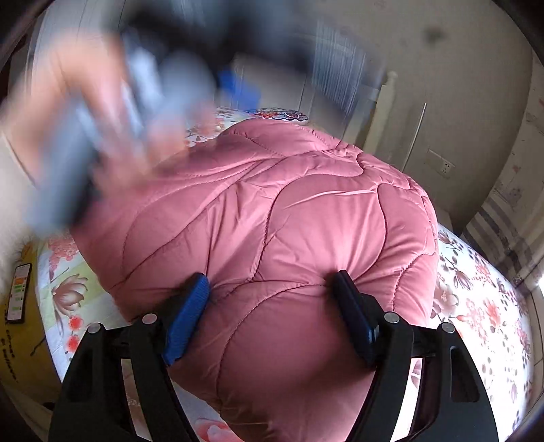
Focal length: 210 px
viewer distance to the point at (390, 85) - 0.740 meters
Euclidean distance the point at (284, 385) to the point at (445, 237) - 0.441 meters
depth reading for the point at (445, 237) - 0.326 meters
